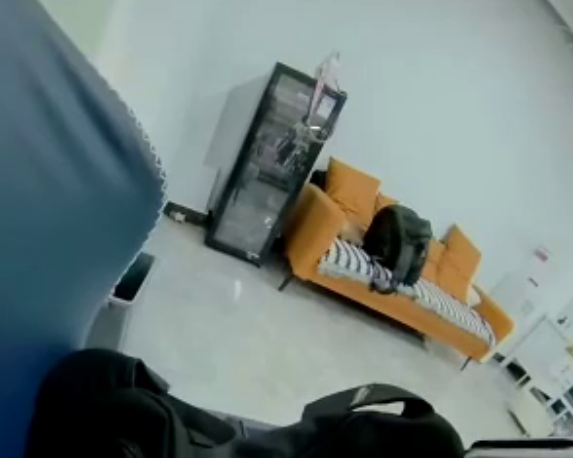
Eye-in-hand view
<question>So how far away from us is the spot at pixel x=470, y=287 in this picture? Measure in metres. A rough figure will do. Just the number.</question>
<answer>2.19</answer>
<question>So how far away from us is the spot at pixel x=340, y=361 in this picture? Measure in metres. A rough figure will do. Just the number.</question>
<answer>1.27</answer>
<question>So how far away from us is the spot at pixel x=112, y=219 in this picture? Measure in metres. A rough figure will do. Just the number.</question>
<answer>0.18</answer>
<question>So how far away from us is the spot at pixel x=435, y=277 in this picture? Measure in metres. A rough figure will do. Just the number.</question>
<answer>2.07</answer>
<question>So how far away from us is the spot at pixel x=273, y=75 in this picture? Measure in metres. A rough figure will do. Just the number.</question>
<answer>1.42</answer>
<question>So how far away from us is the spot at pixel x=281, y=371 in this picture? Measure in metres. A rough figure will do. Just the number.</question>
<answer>1.02</answer>
